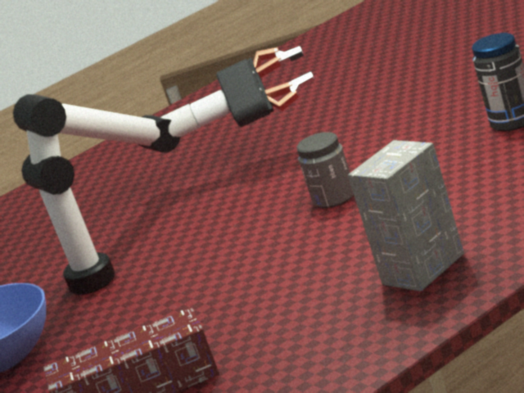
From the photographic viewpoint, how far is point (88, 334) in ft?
6.35

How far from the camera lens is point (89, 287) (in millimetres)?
2049

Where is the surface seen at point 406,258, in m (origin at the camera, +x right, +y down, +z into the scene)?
(0.184, 0.079, 1.740)

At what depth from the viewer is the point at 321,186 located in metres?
2.05

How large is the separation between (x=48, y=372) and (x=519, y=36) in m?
1.18

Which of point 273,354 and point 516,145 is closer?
point 273,354

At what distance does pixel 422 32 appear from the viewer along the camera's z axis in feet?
8.77

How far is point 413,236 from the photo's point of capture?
5.685 feet

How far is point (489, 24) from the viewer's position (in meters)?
2.60

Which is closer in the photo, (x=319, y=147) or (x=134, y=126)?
(x=319, y=147)

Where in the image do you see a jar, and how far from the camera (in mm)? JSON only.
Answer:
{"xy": [325, 169], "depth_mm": 2036}

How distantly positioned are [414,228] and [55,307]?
0.61m

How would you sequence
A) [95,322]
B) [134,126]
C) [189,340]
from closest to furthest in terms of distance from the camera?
[189,340]
[95,322]
[134,126]

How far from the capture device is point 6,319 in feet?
6.57

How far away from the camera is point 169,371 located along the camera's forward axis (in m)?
1.70

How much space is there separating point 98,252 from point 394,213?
570 millimetres

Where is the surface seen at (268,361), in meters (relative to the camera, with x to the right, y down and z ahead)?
(0.009, 0.207, 1.713)

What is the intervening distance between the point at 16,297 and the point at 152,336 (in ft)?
1.17
